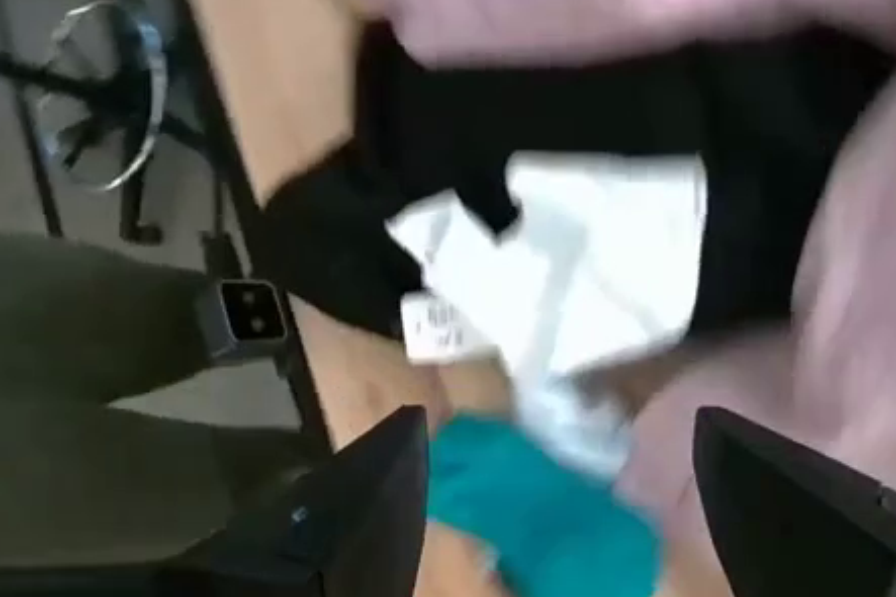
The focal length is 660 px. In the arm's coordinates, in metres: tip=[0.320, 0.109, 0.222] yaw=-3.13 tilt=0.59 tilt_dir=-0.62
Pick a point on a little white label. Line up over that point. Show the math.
Little white label: at (435, 324)
Going straight down, the gripper lands at: (763, 352)
Gap right in the image ≈ -0.150 m
Gap up in the image ≈ 0.012 m
Image right, in the arm's axes = (cos(yaw), sin(yaw)) = (cos(-3.13), sin(-3.13)) = (-1.000, -0.012)
Image up, in the arm's axes = (-sin(yaw), cos(yaw)) = (0.012, -1.000)
Move = gap right × image right + gap up × image up = -0.150 × (-1.000, -0.012) + 0.012 × (0.012, -1.000) = (0.150, -0.010) m
New position = tip + move = (0.320, 0.109) + (0.150, -0.010) = (0.470, 0.099) m
Distance to move = √(0.150² + (-0.010)²) = 0.150 m
Lined up before the move (within 0.02 m)? 0.150 ≥ 0.02, so no
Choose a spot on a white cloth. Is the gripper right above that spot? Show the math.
White cloth: at (561, 260)
Going straight down, the gripper lands at: (763, 352)
Gap right in the image ≈ -0.073 m
Gap up in the image ≈ 0.041 m
Image right, in the arm's axes = (cos(yaw), sin(yaw)) = (cos(-3.13), sin(-3.13)) = (-1.000, -0.012)
Image up, in the arm's axes = (-sin(yaw), cos(yaw)) = (0.012, -1.000)
Move = gap right × image right + gap up × image up = -0.073 × (-1.000, -0.012) + 0.041 × (0.012, -1.000) = (0.073, -0.040) m
New position = tip + move = (0.320, 0.109) + (0.073, -0.040) = (0.393, 0.069) m
Distance to move = √(0.073² + (-0.040)²) = 0.083 m
Lined up (within 0.02 m)? 0.083 ≥ 0.02, so no
